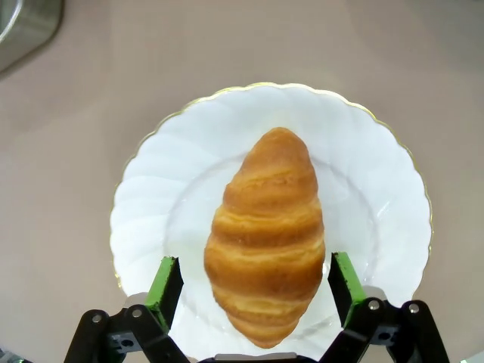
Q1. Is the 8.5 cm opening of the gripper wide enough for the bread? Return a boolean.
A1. true

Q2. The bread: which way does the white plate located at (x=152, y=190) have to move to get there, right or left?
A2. right

